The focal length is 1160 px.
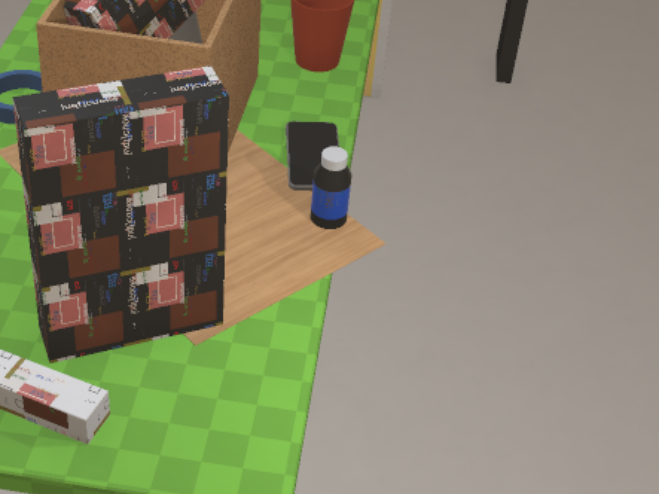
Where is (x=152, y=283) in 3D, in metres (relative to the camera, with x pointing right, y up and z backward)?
(-0.180, -0.037, -1.173)

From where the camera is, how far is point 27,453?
1102mm

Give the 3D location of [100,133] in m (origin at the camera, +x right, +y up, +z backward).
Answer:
(-0.206, 0.102, -1.031)

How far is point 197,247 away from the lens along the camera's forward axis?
3.825 ft

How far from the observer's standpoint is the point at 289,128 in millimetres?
1527

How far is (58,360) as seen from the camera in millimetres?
1192

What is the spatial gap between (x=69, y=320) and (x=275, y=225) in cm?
31.7

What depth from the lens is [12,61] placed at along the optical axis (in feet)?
5.304

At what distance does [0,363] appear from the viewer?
1.137 m

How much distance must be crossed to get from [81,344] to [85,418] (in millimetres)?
117

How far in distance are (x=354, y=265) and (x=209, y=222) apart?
1302 millimetres

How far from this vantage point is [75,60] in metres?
1.300

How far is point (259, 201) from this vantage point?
1.419 m

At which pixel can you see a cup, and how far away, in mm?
(320, 26), 1593 mm

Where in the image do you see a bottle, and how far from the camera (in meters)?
(330,189), 1.350 meters

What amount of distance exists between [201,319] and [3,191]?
13.40 inches
